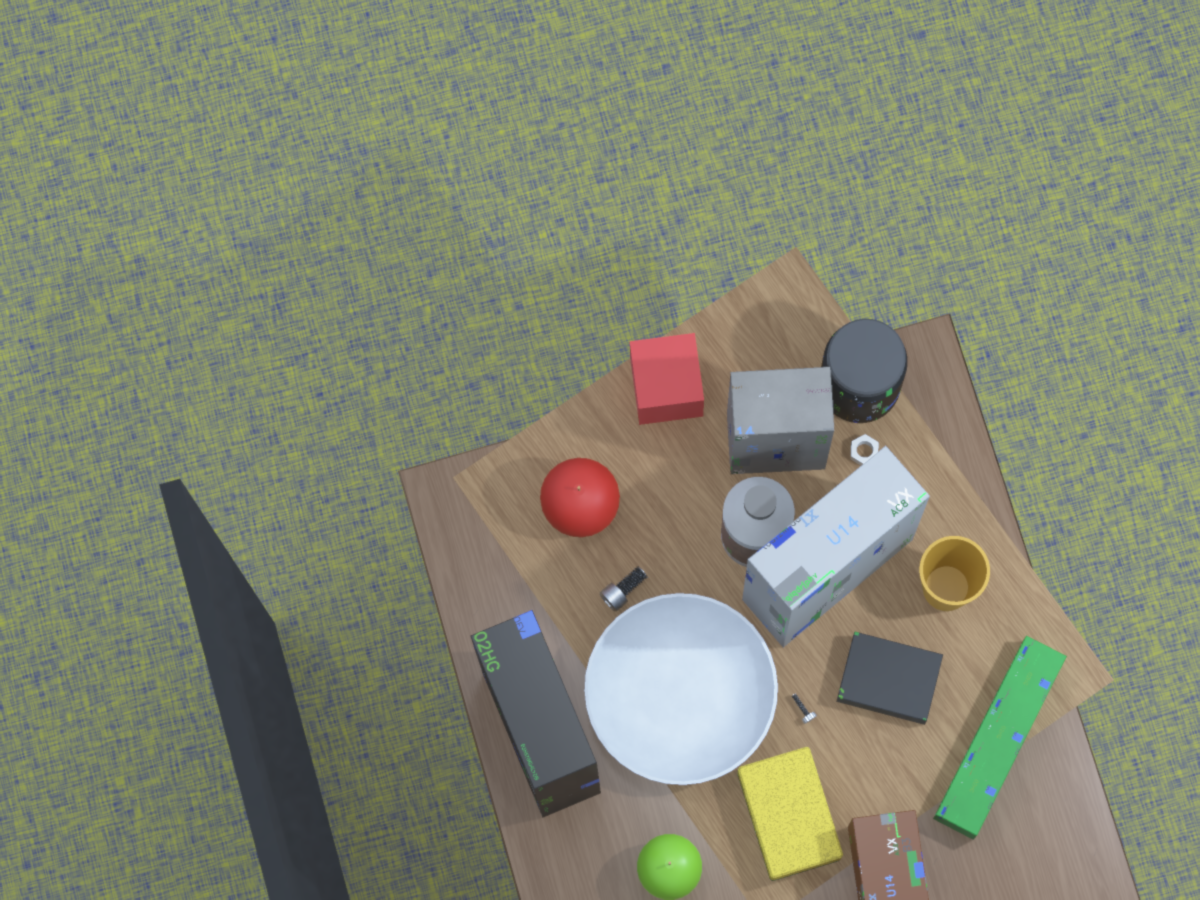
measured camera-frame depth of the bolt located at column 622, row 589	3.2 metres
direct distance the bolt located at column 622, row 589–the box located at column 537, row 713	0.3 metres
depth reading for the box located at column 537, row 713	2.9 metres
